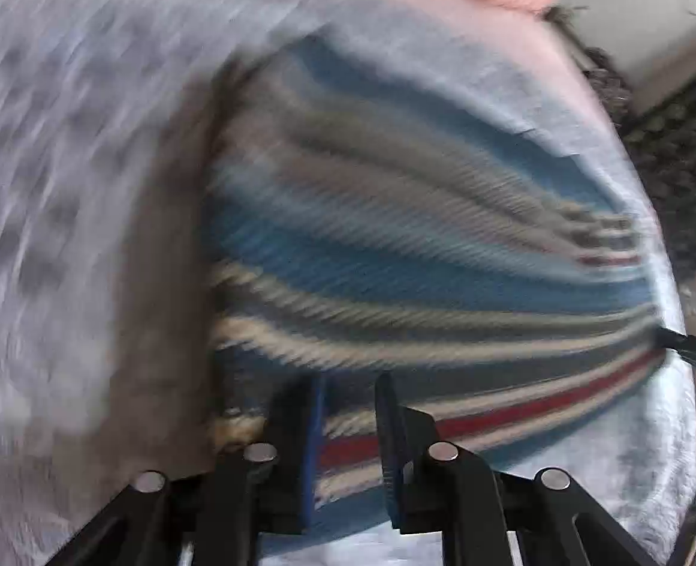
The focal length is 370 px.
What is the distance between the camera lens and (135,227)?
13.1 cm

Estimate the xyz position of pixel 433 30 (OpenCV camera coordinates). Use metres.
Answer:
(0.100, -0.296, 0.349)

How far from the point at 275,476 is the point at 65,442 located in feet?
0.299

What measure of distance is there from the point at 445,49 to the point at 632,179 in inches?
24.98

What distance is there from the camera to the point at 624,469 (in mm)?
256

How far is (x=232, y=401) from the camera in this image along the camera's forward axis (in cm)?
11.0

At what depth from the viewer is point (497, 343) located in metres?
0.185

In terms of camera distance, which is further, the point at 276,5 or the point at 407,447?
the point at 276,5

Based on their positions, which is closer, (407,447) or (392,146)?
(407,447)

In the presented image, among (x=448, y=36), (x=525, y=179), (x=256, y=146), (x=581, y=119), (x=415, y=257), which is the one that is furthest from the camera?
(x=581, y=119)

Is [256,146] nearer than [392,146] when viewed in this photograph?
Yes

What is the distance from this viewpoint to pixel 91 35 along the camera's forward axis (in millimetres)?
144

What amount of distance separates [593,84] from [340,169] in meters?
2.186

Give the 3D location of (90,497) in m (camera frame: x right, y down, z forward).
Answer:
(-0.092, 0.076, 0.090)

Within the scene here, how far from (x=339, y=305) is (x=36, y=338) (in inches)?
4.80

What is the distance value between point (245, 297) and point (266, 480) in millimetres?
69

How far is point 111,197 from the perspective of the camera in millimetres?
130

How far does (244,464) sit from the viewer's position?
0.220 feet

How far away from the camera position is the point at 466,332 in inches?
6.91

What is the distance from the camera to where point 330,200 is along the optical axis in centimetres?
15.9

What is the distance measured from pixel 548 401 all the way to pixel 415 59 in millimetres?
305

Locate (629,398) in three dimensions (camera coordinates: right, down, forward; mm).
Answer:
(301, 123, 293)

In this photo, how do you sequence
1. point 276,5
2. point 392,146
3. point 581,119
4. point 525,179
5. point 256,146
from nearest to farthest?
point 256,146 < point 392,146 < point 276,5 < point 525,179 < point 581,119
